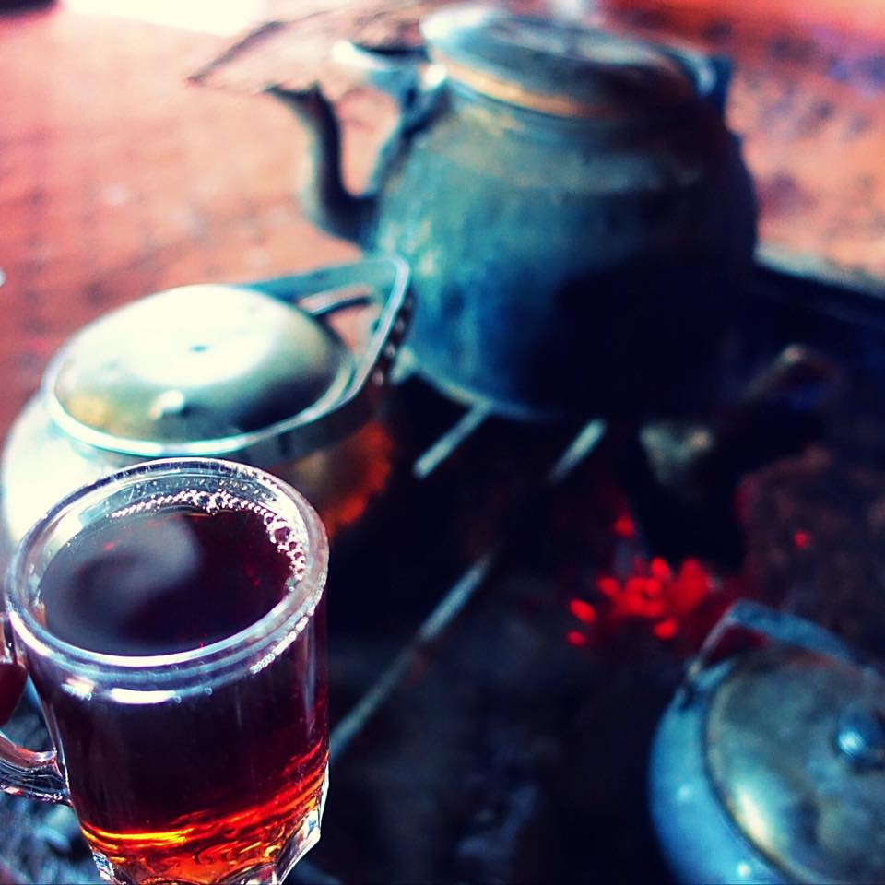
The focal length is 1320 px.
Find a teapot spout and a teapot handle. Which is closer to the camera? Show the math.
Teapot spout: at (325, 166), depth ≈ 58.2 cm
Teapot handle: at (370, 356), depth ≈ 46.1 cm
Compare the depths: 46.1 < 58.2
Answer: teapot handle
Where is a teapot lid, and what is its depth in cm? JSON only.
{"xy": [195, 373], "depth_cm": 44.4}
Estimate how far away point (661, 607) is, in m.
0.607
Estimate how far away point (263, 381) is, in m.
0.447
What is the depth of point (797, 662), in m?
0.480
